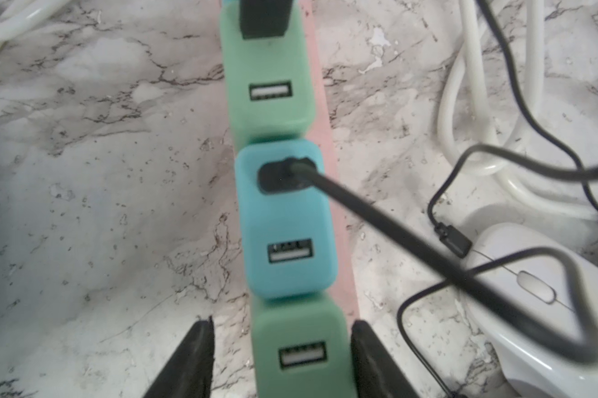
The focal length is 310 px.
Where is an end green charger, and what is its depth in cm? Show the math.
Location: (302, 358)
Opposite edges: (255, 366), (351, 357)
Size in pixels = √((351 − 255)² + (366 − 357)²) = 96 px
Real size ≈ 2.5 cm
Distance = focal length × real size ÷ size in pixels = 310 × 2.5 ÷ 96 = 8.1 cm
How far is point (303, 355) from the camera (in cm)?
7.9
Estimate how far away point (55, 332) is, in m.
0.137
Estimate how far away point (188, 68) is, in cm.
16.4
